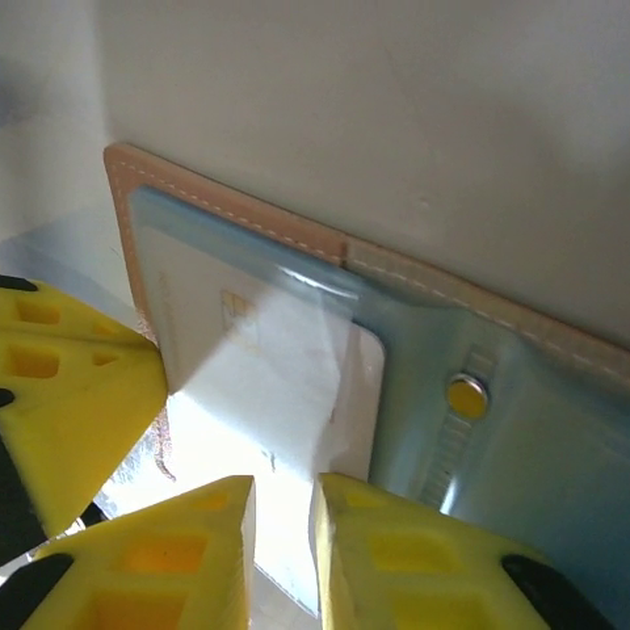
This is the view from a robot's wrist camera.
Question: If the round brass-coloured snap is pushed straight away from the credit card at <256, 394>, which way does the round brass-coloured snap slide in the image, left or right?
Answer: Right

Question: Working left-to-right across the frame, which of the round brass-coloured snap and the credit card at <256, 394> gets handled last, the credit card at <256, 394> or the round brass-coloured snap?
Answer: The round brass-coloured snap

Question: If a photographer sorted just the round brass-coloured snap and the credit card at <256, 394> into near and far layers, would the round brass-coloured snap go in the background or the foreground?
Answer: The foreground

